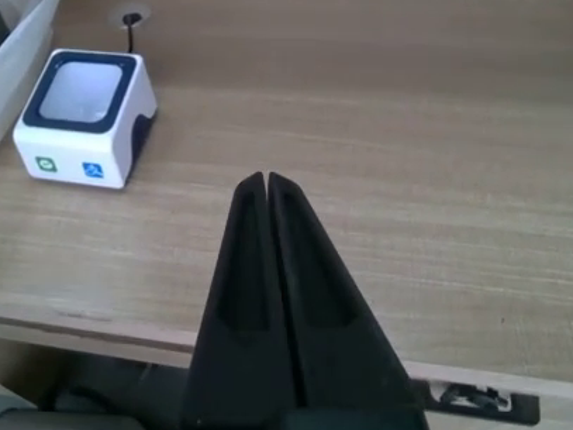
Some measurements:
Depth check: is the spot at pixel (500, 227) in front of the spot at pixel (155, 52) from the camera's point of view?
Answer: Yes.
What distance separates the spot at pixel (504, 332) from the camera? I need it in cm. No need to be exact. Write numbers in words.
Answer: Thirty-eight centimetres.
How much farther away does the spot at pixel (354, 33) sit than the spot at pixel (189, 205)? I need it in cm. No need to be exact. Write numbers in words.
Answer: Seventeen centimetres.
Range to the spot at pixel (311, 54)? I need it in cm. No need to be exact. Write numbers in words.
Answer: Fifty-four centimetres.
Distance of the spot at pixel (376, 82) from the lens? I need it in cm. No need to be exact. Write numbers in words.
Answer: Fifty-two centimetres.
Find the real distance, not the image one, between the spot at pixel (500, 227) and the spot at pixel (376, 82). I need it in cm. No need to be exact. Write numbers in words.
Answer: Twenty centimetres.
